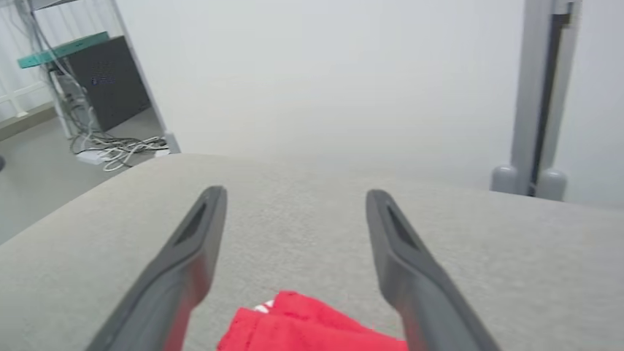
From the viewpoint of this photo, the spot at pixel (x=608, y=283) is 25.9 cm away.
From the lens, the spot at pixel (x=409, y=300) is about 7.8 cm away.
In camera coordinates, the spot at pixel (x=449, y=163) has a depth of 69.4 cm.
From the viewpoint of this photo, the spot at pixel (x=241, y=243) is 36.8 cm away.
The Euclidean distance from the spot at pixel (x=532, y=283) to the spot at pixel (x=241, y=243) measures 25.8 cm.
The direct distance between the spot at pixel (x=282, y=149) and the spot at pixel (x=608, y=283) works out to 75.6 cm.
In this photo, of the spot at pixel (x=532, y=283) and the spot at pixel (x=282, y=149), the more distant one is the spot at pixel (x=282, y=149).
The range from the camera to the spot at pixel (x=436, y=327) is 6.8 cm.
